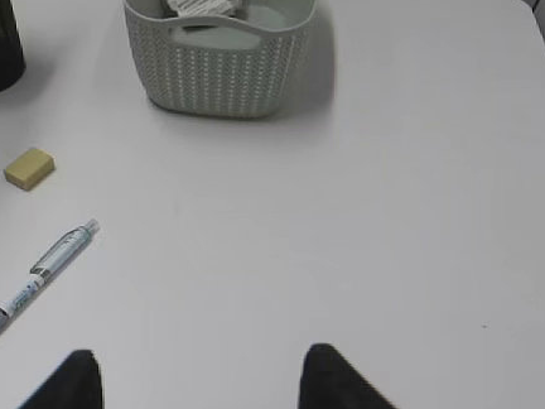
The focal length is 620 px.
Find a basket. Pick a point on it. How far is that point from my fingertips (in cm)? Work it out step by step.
Where the fingertips would meet: pixel (204, 397), depth: about 12.1 cm
Basket: pixel (203, 66), depth: about 46.6 cm
Ahead = object depth - fingertip depth = 46.6 - 12.1 = 34.5 cm
Right of the fingertips: about -0.4 cm
Down from the fingertips: about -17.6 cm
Total distance = sqrt(ahead^2 + right^2 + down^2) = sqrt(34.5^2 + (-0.4)^2 + (-17.6)^2) = 38.7 cm
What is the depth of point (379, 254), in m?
0.43
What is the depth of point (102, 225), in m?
0.44
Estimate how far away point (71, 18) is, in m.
0.60
